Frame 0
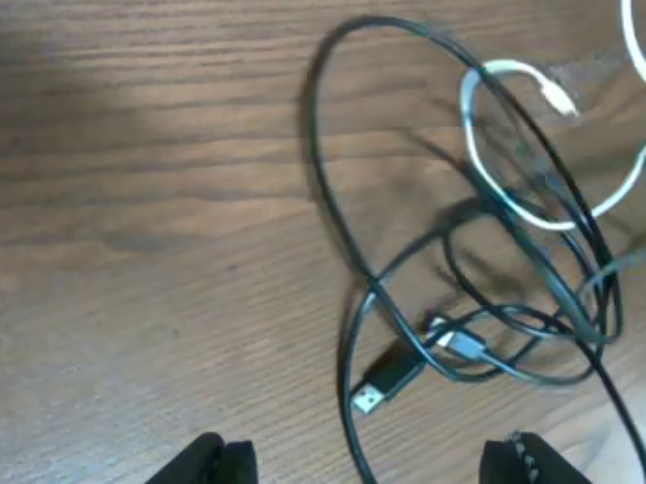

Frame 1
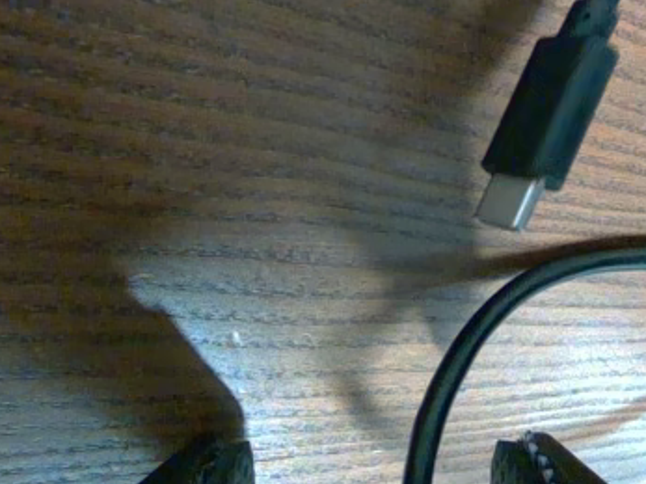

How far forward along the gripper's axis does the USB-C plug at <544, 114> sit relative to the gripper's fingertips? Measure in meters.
0.010 metres
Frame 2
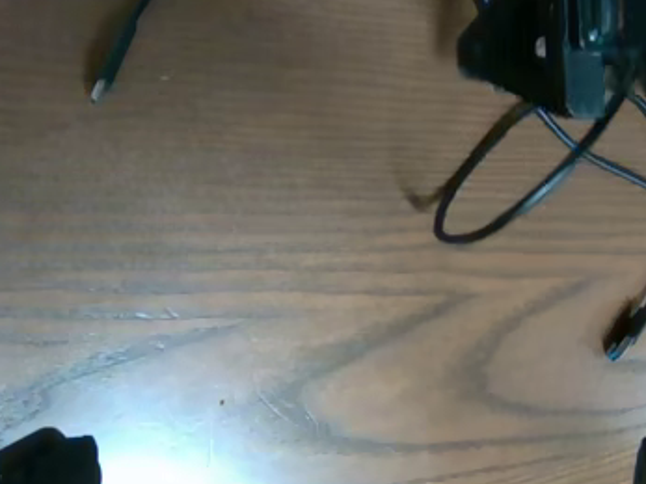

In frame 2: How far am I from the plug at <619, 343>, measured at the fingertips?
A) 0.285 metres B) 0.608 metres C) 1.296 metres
A) 0.285 metres
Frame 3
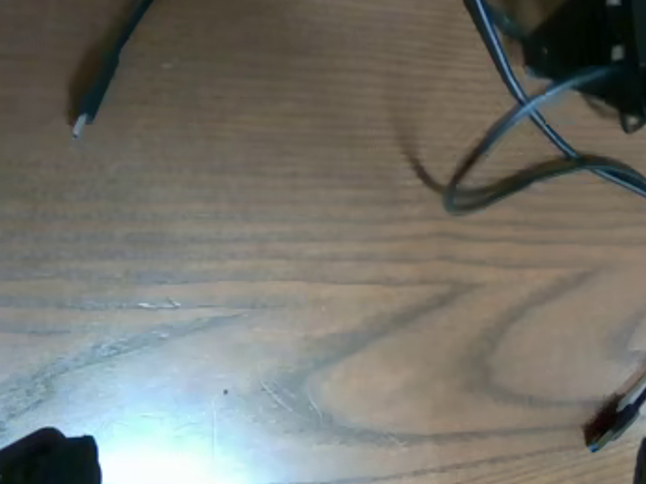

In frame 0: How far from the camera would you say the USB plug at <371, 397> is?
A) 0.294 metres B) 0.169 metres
A) 0.294 metres
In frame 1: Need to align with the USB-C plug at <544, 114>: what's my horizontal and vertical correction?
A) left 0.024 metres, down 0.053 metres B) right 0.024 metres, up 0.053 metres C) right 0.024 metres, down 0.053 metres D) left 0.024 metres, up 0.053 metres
B) right 0.024 metres, up 0.053 metres
